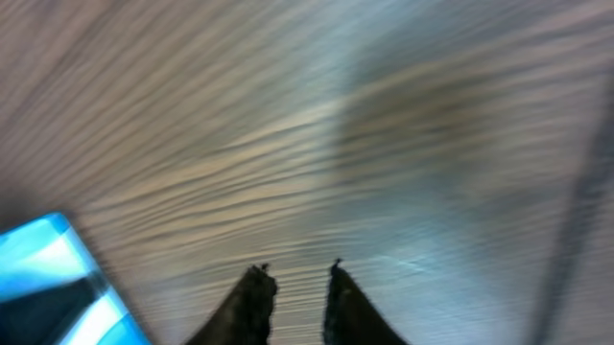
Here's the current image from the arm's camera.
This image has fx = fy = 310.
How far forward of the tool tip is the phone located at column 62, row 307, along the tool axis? 89 millimeters
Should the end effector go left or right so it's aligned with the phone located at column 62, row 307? Left
